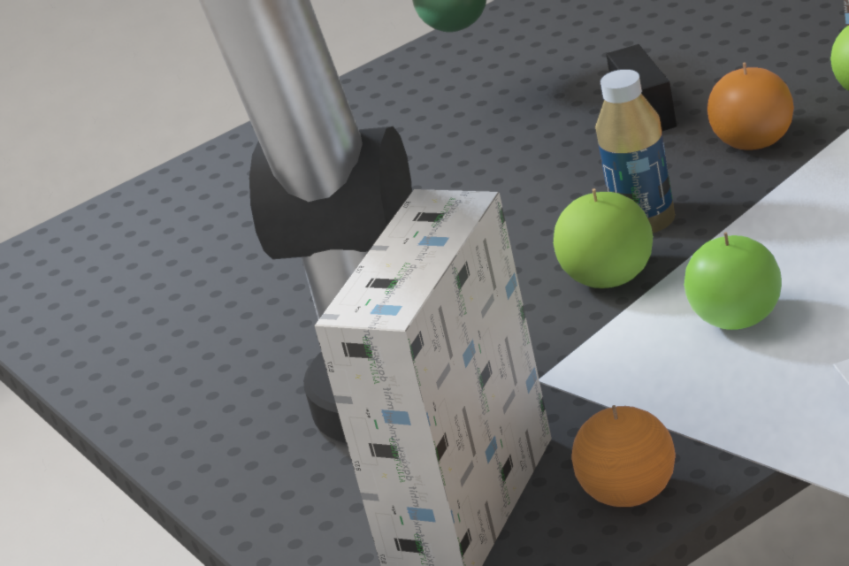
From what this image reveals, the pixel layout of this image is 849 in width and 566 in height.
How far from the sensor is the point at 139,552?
98.66 inches

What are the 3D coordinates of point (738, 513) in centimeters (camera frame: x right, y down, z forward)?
(20.7, 15.2, 140.4)

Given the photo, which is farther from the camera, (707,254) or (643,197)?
(643,197)

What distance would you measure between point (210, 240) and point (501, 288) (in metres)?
0.49

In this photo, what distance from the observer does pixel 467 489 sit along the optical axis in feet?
4.47

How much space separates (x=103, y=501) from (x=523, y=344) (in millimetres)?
1275

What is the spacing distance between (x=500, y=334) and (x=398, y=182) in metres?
0.14

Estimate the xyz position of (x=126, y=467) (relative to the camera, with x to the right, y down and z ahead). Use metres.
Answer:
(-0.219, 0.136, 1.569)

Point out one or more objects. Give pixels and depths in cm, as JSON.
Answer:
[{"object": "bottle", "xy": [634, 148], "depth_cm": 165.5}]

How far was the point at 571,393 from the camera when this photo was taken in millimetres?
1532

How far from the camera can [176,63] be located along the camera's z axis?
3.65 m

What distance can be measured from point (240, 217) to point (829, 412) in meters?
0.61

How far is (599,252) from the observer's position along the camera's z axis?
1.60 m

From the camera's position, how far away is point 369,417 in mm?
1322

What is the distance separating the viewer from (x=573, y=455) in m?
1.40

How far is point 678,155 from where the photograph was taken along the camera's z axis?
5.881ft

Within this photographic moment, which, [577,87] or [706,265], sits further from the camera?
[577,87]

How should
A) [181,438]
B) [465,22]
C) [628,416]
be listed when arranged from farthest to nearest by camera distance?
[465,22] → [181,438] → [628,416]
